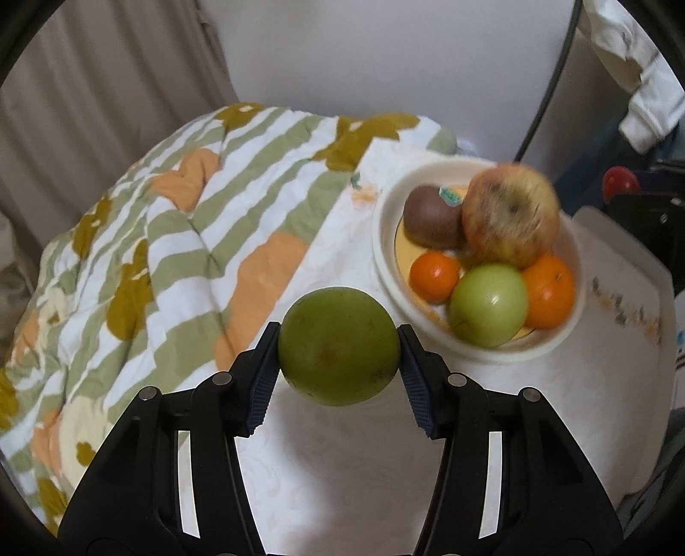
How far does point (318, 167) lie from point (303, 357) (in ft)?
1.500

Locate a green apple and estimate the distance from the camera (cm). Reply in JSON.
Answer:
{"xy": [488, 310], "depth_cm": 13.2}

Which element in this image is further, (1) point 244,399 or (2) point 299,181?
(2) point 299,181

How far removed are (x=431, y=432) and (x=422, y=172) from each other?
22.3cm

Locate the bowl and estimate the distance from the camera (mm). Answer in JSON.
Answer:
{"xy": [381, 240], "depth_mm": 193}

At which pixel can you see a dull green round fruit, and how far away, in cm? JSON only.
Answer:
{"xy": [338, 344], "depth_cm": 8.9}

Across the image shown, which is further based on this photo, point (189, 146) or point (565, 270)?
point (189, 146)

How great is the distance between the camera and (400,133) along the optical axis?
455mm

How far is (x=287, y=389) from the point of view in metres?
0.171

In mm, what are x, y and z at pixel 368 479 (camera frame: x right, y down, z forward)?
(19, 146, 132)

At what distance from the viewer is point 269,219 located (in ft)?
1.526

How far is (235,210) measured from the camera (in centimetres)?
54.3

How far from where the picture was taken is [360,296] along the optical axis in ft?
0.350

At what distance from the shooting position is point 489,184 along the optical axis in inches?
5.69

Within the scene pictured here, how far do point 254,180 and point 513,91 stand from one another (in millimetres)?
706

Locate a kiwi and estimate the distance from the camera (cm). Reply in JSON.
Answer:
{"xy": [433, 223], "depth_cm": 18.9}

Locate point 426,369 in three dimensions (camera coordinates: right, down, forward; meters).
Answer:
(0.030, 0.037, 0.083)

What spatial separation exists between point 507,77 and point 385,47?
34.0cm

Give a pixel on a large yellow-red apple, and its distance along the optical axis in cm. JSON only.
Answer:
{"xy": [510, 214], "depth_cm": 13.6}

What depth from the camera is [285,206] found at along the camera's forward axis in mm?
463

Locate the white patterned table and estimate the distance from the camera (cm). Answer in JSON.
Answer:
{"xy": [343, 462], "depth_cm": 14.0}

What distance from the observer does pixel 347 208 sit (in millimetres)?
267

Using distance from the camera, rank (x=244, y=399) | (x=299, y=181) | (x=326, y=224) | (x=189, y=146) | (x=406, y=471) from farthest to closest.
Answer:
(x=189, y=146) → (x=299, y=181) → (x=326, y=224) → (x=406, y=471) → (x=244, y=399)
